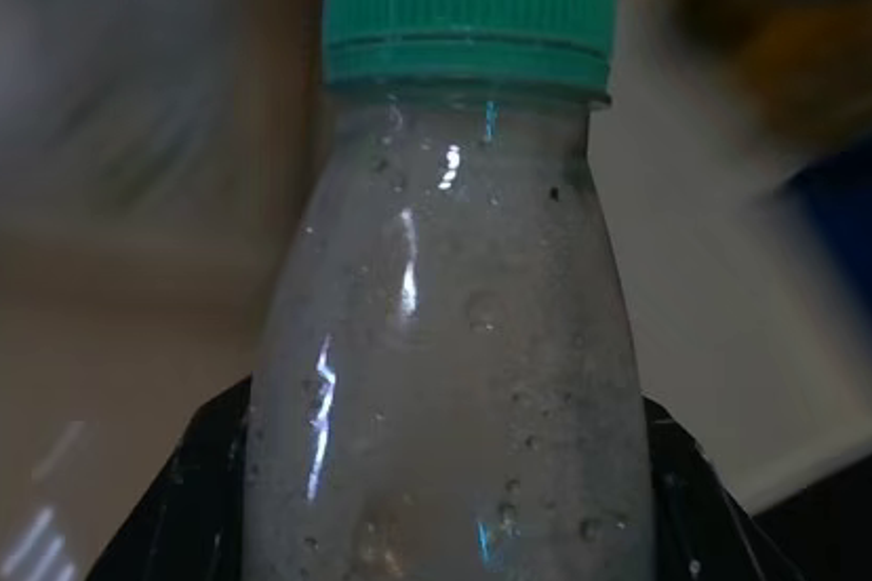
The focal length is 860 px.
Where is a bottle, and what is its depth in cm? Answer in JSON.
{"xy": [449, 531], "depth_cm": 6.7}
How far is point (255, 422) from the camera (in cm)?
7.7
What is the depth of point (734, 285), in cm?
84.2
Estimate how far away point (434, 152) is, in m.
0.074
